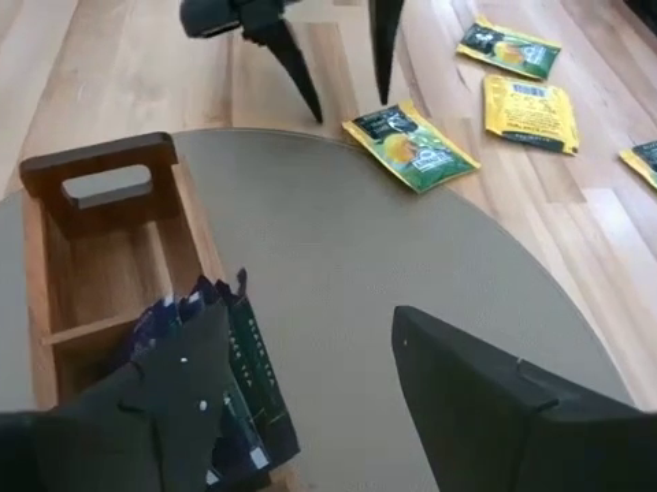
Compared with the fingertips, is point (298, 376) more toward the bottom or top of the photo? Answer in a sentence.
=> Point (298, 376) is closer to the bottom edge than the fingertips.
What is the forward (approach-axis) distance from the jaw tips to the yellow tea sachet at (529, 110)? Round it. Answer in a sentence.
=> The axial distance from the jaws to the yellow tea sachet at (529, 110) is 25 centimeters.
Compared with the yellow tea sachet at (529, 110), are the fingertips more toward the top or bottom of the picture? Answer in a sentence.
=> The fingertips are nearer the bottom of the picture than the yellow tea sachet at (529, 110).
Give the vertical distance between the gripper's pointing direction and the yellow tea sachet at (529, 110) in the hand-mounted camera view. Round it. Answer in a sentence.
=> Viewed through the wrist-mounted camera, the yellow tea sachet at (529, 110) is displaced vertically from the gripper's boresight by 4 centimeters up.
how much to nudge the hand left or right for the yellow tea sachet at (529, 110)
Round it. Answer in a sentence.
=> The lateral shift required before the jaws line up with the yellow tea sachet at (529, 110) is 18 centimeters to the right.
